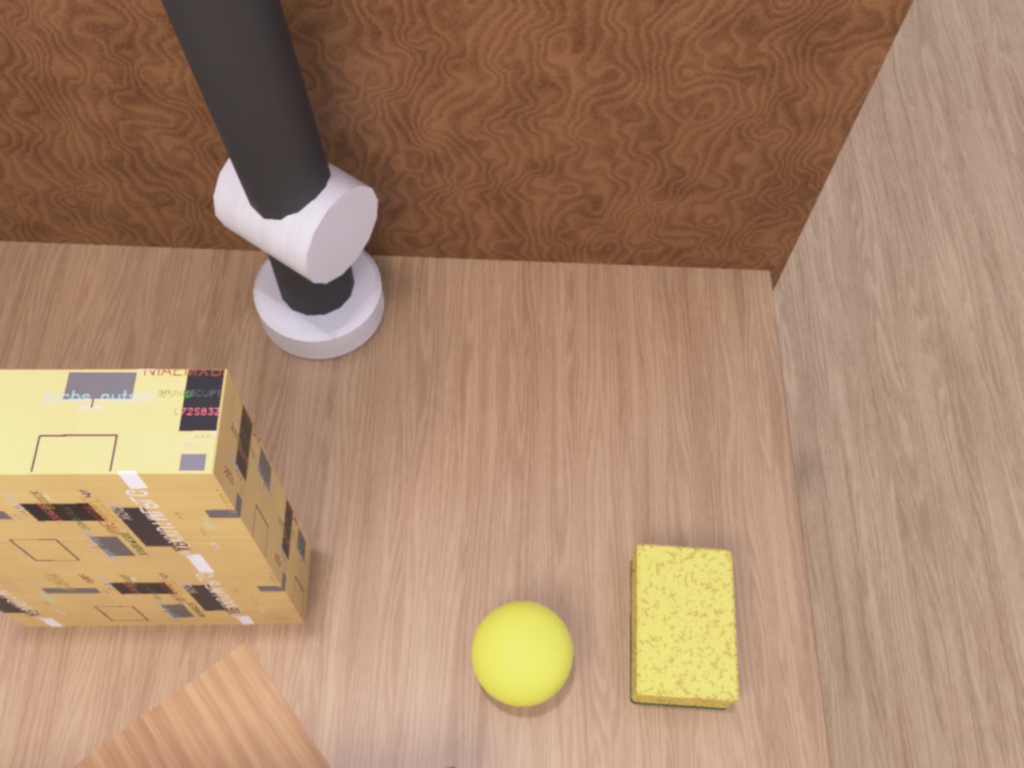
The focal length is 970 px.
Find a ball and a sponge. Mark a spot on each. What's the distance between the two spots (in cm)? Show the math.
Ball: at (522, 653), depth ≈ 60.4 cm
Sponge: at (682, 627), depth ≈ 64.6 cm
Gap across the image ≈ 10.7 cm
Depth gap = 64.6 − 60.4 = 4.2 cm
Total distance = √(gap across the image² + depth gap²) = √(10.7² + 4.2²) = 11.5 cm
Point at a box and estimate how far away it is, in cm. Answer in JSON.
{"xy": [141, 503], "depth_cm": 47.0}
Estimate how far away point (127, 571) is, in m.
0.563
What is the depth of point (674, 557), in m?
0.669
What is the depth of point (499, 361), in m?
0.778
